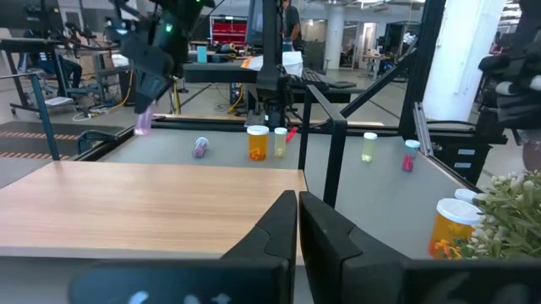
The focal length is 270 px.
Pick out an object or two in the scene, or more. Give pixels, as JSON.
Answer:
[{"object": "bottle", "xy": [143, 122]}]

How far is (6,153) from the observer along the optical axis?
2.23 m

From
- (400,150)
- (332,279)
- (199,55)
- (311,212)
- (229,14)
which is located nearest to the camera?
(332,279)

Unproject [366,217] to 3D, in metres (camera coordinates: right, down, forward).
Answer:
(0.139, 0.093, 0.405)

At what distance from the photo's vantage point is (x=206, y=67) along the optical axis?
94.2 centimetres

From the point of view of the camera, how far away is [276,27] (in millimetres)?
624

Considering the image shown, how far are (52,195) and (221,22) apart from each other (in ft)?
9.79

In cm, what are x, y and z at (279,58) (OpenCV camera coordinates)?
(1.6, -23.3, 66.4)

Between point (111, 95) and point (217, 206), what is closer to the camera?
point (217, 206)

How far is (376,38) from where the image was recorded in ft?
10.24

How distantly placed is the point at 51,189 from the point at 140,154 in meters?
0.24

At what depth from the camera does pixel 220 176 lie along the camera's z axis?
1.360 feet

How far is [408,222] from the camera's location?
398 millimetres

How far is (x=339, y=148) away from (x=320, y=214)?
14.4 centimetres

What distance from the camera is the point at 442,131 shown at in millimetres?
769

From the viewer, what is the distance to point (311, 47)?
9.692 feet

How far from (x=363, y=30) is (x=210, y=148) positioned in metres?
3.06

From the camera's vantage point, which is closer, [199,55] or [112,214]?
[112,214]
